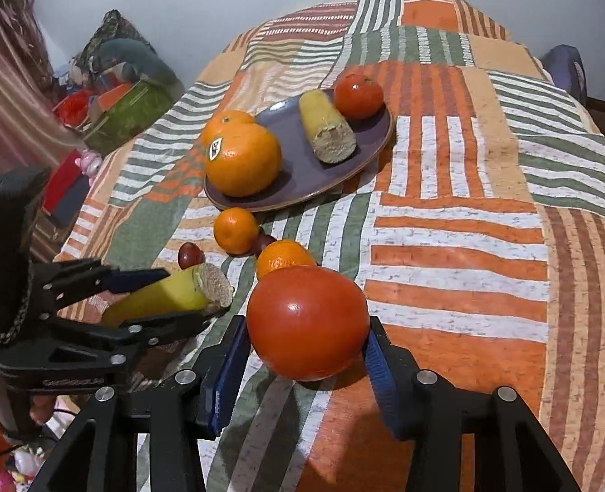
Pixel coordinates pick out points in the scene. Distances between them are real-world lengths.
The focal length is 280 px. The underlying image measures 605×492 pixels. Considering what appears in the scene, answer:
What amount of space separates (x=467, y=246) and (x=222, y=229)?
162 mm

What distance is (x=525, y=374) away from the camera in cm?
9.7

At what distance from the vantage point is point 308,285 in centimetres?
9.8

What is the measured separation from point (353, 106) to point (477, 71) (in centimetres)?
19.9

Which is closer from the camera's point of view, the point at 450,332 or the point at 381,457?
the point at 381,457

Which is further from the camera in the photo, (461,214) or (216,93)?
(216,93)

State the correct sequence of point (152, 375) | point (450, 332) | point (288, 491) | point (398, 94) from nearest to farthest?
point (288, 491)
point (450, 332)
point (152, 375)
point (398, 94)

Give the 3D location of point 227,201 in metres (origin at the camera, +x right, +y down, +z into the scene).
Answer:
(-0.065, -0.040, 0.238)

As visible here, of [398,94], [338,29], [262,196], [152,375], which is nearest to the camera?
[152,375]

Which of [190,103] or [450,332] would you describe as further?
[190,103]

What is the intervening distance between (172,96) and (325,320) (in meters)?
1.864

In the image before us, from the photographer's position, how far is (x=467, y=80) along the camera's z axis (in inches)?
9.53

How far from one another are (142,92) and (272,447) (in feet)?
5.746

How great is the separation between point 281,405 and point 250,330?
0.044 metres

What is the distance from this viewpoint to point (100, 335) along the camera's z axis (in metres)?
0.113

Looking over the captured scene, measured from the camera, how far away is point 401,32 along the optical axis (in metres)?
0.347

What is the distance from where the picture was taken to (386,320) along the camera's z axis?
140mm

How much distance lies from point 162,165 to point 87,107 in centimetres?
143.1

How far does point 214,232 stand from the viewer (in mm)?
201

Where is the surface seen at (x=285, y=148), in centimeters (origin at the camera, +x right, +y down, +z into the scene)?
(-1.7, -9.8, 27.1)

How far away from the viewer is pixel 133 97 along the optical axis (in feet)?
3.924

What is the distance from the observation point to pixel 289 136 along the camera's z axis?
0.921ft

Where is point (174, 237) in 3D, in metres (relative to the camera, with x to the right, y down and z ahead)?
(-0.121, -0.008, 0.248)
